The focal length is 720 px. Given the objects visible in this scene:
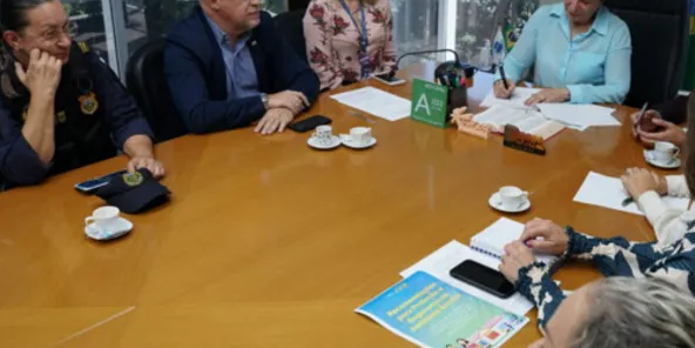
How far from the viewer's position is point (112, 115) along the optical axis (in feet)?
7.39

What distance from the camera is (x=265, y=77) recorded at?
2.74m

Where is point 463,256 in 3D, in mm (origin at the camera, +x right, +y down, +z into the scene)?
(254, 182, 1571)

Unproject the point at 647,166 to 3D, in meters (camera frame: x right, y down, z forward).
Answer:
(0.87, -0.02, 2.01)

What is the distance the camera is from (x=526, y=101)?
2527 mm

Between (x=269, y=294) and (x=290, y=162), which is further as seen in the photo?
(x=290, y=162)

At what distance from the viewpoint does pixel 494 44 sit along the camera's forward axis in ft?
14.4

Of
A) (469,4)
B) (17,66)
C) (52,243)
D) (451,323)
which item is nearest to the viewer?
(451,323)

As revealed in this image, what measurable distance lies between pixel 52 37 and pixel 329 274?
1137mm

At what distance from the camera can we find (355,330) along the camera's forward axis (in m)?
1.36

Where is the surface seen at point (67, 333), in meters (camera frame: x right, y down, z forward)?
(-0.51, 0.29, 1.38)

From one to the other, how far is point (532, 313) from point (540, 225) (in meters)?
0.22

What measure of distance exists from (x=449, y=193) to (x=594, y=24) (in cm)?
126

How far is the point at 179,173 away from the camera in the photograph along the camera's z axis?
6.67 feet

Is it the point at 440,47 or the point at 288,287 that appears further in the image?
the point at 440,47

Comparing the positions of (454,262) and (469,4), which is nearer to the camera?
(454,262)

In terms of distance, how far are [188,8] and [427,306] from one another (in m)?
3.34

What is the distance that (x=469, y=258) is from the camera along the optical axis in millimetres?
1562

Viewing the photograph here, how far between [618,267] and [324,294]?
61cm

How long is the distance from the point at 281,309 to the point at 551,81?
1.81 meters

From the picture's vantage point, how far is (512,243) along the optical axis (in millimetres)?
1525

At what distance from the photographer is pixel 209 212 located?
1811 millimetres

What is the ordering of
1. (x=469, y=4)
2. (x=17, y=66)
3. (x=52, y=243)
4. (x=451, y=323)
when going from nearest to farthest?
(x=451, y=323)
(x=52, y=243)
(x=17, y=66)
(x=469, y=4)
